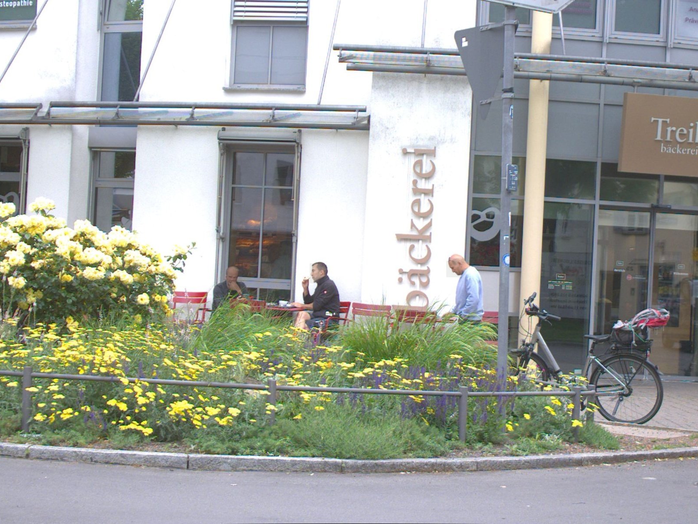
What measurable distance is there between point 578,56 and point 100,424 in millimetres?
9559

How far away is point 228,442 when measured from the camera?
970 centimetres

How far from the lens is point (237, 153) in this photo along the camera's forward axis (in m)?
19.7

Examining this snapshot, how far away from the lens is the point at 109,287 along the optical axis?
41.5 feet

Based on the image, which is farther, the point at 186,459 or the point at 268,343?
the point at 268,343

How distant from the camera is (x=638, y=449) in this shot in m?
11.5

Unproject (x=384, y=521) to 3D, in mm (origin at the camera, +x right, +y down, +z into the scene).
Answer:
(192, 1383, 8039)

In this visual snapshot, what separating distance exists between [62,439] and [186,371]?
1.18m

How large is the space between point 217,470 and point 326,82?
35.2 ft

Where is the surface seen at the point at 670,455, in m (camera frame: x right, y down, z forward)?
(2.43, 1.46, 11.33)

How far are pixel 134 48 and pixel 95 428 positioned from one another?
12.1m

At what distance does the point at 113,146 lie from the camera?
20.9 metres

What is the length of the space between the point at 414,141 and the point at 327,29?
75.4 inches

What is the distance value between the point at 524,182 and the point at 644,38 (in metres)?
2.46

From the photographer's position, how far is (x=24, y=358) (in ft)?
35.7

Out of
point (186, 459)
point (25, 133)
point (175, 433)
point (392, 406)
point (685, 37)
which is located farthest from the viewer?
point (25, 133)

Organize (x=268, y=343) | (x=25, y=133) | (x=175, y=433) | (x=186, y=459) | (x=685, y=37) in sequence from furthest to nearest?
1. (x=25, y=133)
2. (x=685, y=37)
3. (x=268, y=343)
4. (x=175, y=433)
5. (x=186, y=459)

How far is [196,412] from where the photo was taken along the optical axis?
32.5 feet

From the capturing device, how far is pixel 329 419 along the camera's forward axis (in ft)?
33.1

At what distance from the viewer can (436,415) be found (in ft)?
35.1

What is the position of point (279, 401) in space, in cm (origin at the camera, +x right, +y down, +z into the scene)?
(-47, 93, 1013)

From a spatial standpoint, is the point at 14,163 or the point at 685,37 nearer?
the point at 685,37

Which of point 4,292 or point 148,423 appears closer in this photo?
point 148,423
